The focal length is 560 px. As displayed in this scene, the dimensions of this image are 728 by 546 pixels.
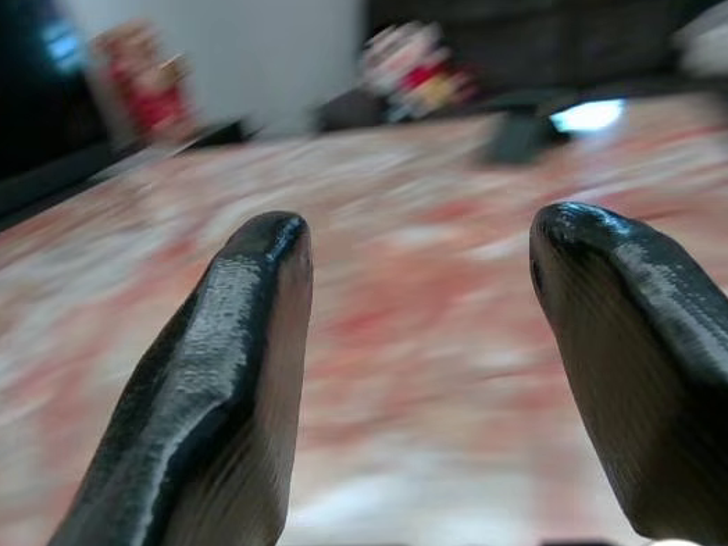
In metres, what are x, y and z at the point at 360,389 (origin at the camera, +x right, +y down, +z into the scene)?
(-0.002, 0.065, 0.313)

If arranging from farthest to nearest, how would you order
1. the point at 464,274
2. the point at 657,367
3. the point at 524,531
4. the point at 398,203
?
the point at 398,203
the point at 464,274
the point at 524,531
the point at 657,367

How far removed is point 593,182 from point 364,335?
11.08 inches

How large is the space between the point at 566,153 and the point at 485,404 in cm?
39.8

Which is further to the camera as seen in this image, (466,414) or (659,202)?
(659,202)

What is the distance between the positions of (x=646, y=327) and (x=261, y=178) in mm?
741

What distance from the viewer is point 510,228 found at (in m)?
0.456

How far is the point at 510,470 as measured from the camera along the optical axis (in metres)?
0.242

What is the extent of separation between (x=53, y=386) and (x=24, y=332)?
118mm

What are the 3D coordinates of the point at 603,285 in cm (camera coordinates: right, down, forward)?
(3.0, 0.2, 7.1)

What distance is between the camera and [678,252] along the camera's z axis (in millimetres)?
69

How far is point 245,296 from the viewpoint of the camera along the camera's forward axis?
2.56 inches

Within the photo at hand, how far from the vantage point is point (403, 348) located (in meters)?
0.339

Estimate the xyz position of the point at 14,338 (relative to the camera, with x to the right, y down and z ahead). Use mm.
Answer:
(-288, 54, 467)

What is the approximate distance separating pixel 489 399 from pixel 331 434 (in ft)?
0.269

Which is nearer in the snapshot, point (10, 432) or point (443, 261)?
point (10, 432)

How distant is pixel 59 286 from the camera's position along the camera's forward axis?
554mm

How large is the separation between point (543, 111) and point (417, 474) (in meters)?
0.456

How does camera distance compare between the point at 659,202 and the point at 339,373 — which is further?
the point at 659,202

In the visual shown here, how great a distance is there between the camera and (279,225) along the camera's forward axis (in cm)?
8.4

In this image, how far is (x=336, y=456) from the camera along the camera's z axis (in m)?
0.271

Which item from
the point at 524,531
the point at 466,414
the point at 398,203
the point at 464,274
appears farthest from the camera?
the point at 398,203

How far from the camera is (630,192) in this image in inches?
18.62
